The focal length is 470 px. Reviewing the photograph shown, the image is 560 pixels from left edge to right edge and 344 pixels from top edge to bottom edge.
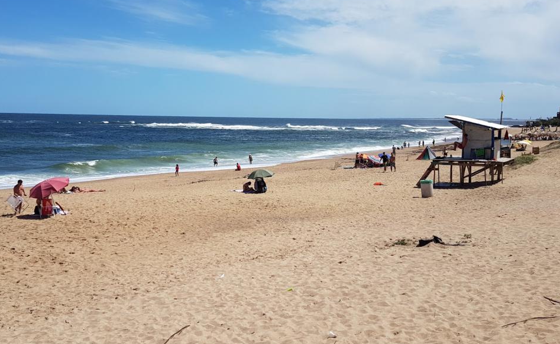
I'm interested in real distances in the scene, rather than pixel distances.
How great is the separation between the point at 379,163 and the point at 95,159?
81.3 ft

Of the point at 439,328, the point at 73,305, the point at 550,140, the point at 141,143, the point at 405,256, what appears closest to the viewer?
the point at 439,328

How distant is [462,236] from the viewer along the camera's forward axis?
10434 mm

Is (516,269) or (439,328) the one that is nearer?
(439,328)

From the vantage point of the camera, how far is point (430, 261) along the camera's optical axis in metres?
8.62

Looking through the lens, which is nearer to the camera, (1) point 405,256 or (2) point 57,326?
(2) point 57,326

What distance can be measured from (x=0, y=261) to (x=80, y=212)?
4813 millimetres

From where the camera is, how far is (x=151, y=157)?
40882 millimetres

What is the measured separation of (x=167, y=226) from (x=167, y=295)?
18.8ft

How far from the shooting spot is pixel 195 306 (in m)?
7.12

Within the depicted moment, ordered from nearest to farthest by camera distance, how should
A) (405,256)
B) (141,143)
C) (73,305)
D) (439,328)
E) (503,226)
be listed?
(439,328)
(73,305)
(405,256)
(503,226)
(141,143)

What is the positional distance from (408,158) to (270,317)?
31535 millimetres

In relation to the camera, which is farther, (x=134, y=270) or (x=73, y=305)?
(x=134, y=270)

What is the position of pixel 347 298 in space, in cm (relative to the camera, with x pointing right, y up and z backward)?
(100, -189, -710)

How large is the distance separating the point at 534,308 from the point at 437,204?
944cm

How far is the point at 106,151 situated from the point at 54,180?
3329 centimetres

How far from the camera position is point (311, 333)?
19.9 ft

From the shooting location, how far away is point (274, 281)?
8.13 meters

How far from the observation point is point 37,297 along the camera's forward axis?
793 cm

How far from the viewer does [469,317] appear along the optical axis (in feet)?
20.2

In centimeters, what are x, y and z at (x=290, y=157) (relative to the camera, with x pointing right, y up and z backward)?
(97, 139, -4522)

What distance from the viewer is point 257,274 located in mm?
8585

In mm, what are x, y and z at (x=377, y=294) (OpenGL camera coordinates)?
(1455, -1838, -7185)
